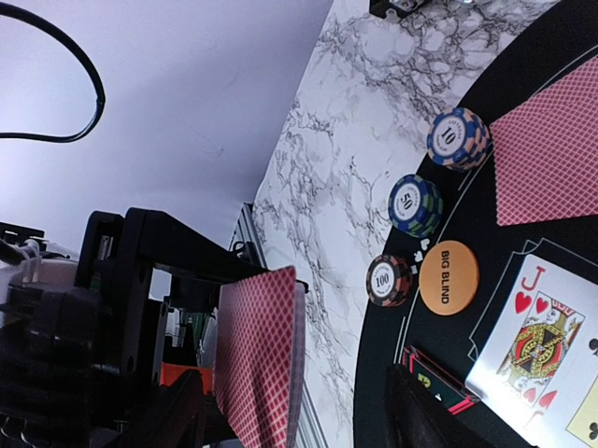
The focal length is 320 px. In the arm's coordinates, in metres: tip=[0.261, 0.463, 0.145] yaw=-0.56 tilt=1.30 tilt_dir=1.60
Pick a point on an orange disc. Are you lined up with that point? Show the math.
Orange disc: pixel (449, 274)
Going straight down, the gripper lands at: (294, 385)
Offset right in the picture: about -0.023 m (measured in the arm's xy plane; from this camera angle, the point appears right of the landing spot)
Offset up in the picture: about 0.058 m
Picture right, in the arm's axes = (cos(yaw), sin(yaw)) = (cos(-0.56), sin(-0.56)) = (0.847, -0.531)
Picture up, in the arm's axes = (-sin(yaw), cos(yaw)) = (0.531, 0.847)
Move = offset right * picture right + offset up * picture up = -0.023 * (0.847, -0.531) + 0.058 * (0.531, 0.847) = (0.011, 0.061) m
Target = tip + move = (0.261, 0.463) + (0.011, 0.061) = (0.272, 0.524) m
Distance to move = sqrt(0.011^2 + 0.061^2) = 0.062 m
Lined up (within 0.02 m)? 0.062 >= 0.02, so no
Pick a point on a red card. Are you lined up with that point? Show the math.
Red card: pixel (545, 140)
Going straight down, the gripper lands at: (294, 385)
Offset right in the picture: about 0.068 m
Offset up in the picture: about 0.106 m
Picture right, in the arm's axes = (cos(yaw), sin(yaw)) = (cos(-0.56), sin(-0.56)) = (0.847, -0.531)
Picture up, in the arm's axes = (-sin(yaw), cos(yaw)) = (0.531, 0.847)
Move = offset right * picture right + offset up * picture up = 0.068 * (0.847, -0.531) + 0.106 * (0.531, 0.847) = (0.114, 0.054) m
Target = tip + move = (0.261, 0.463) + (0.114, 0.054) = (0.375, 0.517) m
Distance to move = sqrt(0.114^2 + 0.054^2) = 0.126 m
Lined up (within 0.02 m)? 0.126 >= 0.02, so no
